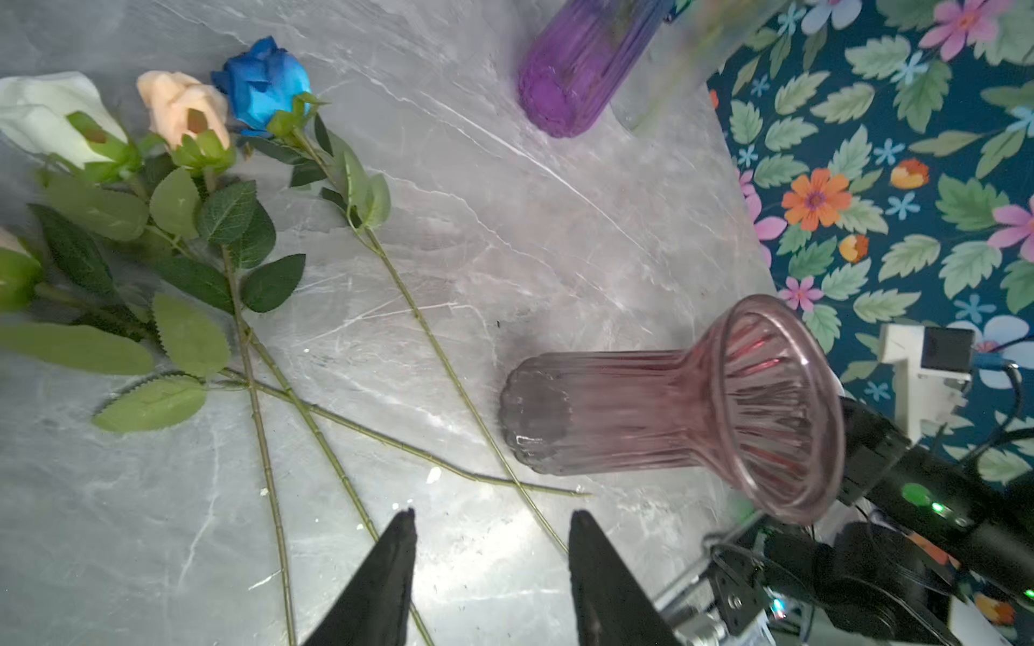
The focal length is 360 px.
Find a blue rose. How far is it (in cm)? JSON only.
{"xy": [263, 77], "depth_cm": 24.4}
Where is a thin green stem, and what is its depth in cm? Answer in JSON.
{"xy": [418, 315], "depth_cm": 31.7}
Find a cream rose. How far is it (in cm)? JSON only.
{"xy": [184, 104], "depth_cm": 23.4}
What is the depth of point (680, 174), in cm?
54.5
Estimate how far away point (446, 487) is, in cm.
29.9
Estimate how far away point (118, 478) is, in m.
0.21
